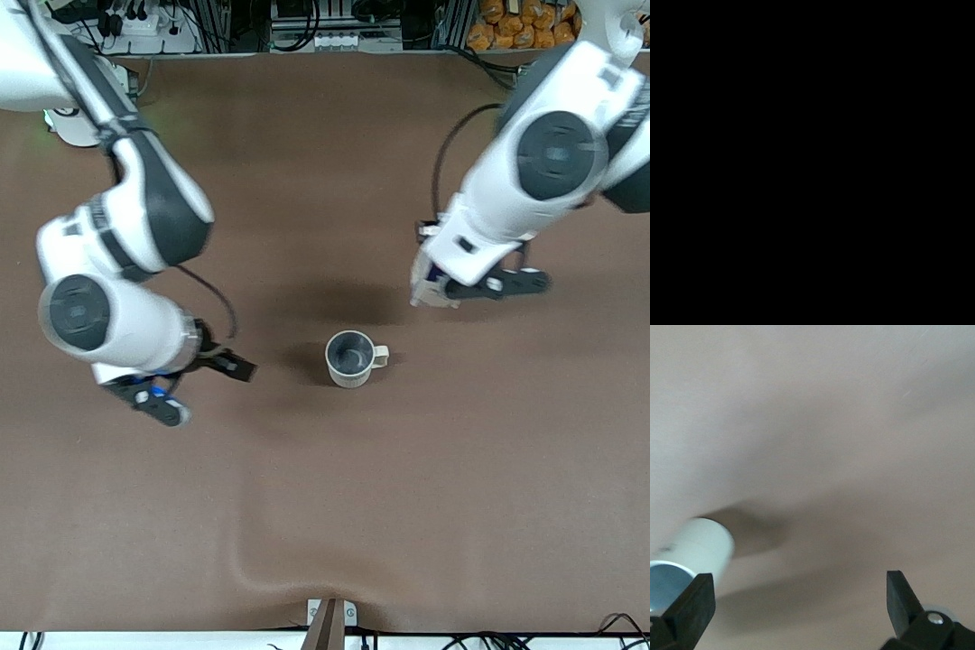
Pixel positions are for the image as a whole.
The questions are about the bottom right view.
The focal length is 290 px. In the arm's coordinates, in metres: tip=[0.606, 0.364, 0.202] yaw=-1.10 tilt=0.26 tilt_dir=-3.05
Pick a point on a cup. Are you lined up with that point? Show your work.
Cup: at (683, 563)
Going straight down, the gripper lands at: (827, 459)
Gap right in the picture: about -0.146 m
Gap up in the picture: about -0.085 m
Picture right, in the arm's axes = (cos(yaw), sin(yaw)) = (cos(-1.10), sin(-1.10)) = (0.454, -0.891)
Picture up, in the arm's axes = (-sin(yaw), cos(yaw)) = (0.891, 0.454)
Move = gap right * picture right + gap up * picture up = -0.146 * (0.454, -0.891) + (-0.085) * (0.891, 0.454) = (-0.142, 0.091) m
Target = tip + move = (0.606, 0.364) + (-0.142, 0.091) = (0.464, 0.455) m
Length of the move = sqrt((-0.142)^2 + 0.091^2) = 0.169 m
Lined up (within 0.02 m)? 0.169 >= 0.02, so no
